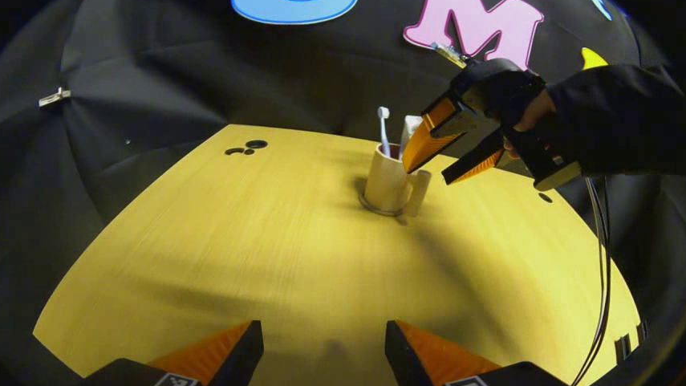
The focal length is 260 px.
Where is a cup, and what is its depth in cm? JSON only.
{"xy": [395, 189], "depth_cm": 39.7}
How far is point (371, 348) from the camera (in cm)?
23.0
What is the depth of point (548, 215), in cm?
50.4
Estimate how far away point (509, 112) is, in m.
0.183
